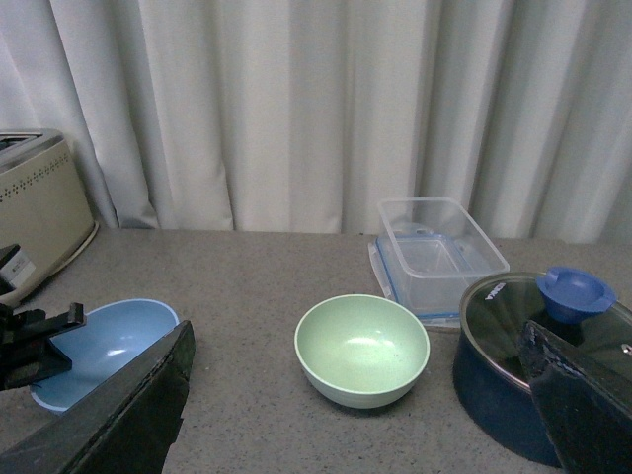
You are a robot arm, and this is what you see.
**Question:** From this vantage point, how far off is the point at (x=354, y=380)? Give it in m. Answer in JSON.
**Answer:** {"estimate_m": 0.406}

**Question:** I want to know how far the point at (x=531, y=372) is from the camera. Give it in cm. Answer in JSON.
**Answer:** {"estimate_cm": 9.5}

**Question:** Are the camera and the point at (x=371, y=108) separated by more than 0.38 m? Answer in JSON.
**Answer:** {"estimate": true}

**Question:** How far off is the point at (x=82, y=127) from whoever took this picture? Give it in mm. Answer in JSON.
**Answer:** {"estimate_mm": 605}

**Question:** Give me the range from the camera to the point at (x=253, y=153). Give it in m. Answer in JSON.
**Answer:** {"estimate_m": 0.613}

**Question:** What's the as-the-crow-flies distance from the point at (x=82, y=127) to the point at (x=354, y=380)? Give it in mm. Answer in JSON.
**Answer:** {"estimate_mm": 551}

